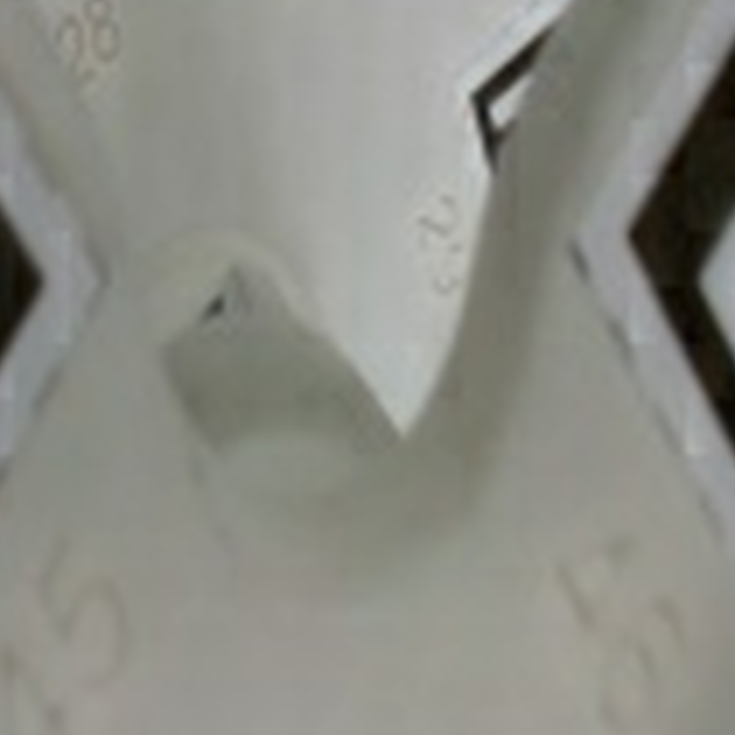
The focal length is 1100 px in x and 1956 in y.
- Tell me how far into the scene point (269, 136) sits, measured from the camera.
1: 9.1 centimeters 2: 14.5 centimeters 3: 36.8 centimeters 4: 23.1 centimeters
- 2
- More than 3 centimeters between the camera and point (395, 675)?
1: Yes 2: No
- 1
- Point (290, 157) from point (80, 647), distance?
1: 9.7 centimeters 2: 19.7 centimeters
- 1
